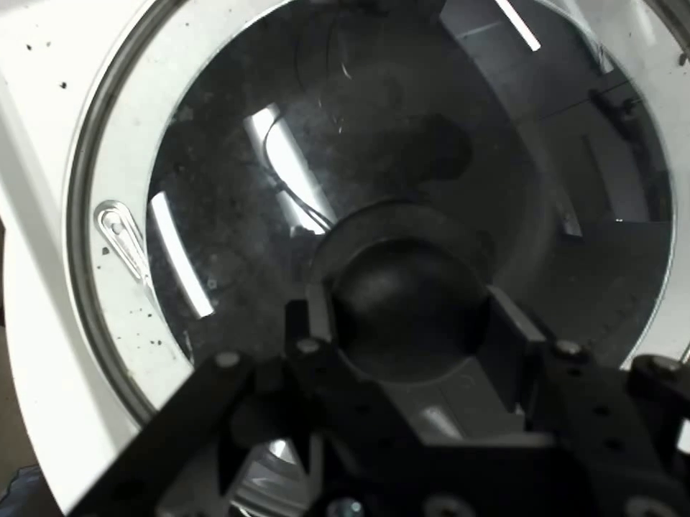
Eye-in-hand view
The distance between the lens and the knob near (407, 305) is 15 cm.
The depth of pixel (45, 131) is 36 cm.
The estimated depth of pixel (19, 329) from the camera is 42 cm.
